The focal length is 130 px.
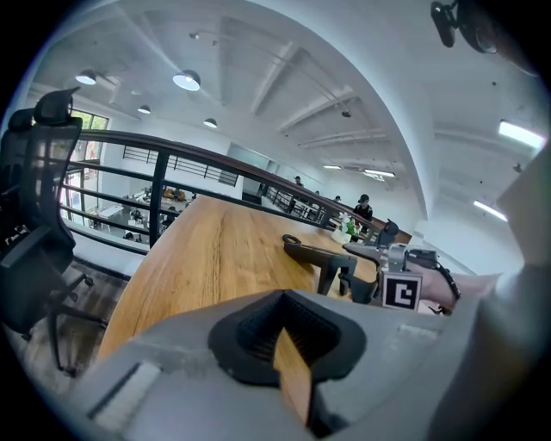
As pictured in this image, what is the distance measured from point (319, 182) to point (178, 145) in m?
6.14

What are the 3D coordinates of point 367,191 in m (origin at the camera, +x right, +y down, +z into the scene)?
(3.541, -1.259, 4.461)

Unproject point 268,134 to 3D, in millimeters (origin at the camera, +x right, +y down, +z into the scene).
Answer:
(-364, -3585, 4649)

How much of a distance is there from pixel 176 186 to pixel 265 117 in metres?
5.11

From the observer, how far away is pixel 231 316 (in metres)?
0.06

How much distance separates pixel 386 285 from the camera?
14.2cm

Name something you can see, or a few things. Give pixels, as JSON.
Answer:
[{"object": "telephone", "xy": [331, 256]}]

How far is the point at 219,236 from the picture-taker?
1.173 feet

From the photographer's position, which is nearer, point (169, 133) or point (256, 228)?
point (256, 228)

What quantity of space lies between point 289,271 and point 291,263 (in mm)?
40

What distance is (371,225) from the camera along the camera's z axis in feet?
4.97

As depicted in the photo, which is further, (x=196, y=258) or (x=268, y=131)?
(x=268, y=131)

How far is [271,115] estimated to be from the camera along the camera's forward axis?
3.95 metres

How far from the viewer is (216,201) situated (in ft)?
2.06

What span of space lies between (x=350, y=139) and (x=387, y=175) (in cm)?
182.9

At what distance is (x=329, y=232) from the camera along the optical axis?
0.98 metres

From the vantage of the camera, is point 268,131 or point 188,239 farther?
point 268,131

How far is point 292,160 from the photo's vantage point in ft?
18.00
